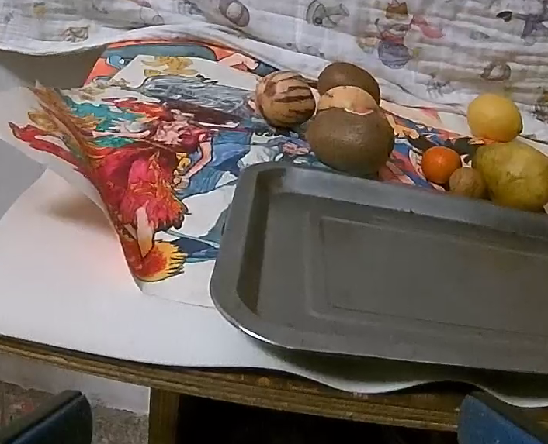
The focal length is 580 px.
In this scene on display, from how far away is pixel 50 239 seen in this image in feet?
0.936

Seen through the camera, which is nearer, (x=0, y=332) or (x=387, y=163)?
(x=0, y=332)

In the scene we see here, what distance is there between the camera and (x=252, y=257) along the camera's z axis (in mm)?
289

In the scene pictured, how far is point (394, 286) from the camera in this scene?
0.997 ft

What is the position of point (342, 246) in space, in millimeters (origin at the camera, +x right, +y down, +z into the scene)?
(40, 14, 334)

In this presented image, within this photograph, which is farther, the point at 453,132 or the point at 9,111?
the point at 453,132

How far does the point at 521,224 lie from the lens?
1.314ft

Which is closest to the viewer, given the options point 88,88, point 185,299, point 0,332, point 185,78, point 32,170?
point 0,332

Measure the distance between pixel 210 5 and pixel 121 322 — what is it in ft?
1.548

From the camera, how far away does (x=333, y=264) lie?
12.30 inches

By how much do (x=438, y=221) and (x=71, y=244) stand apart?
24.3cm

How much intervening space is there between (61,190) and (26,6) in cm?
41.7

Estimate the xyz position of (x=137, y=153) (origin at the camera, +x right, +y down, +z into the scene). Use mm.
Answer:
(-91, -46, 375)

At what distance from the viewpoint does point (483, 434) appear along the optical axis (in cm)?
12.1

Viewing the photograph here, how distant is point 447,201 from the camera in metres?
0.398

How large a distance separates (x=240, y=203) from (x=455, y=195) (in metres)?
0.171

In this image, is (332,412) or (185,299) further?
(185,299)

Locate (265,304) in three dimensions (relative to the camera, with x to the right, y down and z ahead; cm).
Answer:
(-0.4, 3.8, 26.3)

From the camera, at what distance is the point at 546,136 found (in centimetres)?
64.8

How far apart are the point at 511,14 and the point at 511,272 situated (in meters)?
0.393

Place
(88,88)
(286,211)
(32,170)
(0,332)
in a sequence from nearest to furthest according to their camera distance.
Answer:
(0,332)
(286,211)
(88,88)
(32,170)

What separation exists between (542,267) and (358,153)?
0.156 metres

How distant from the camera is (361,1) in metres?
0.600
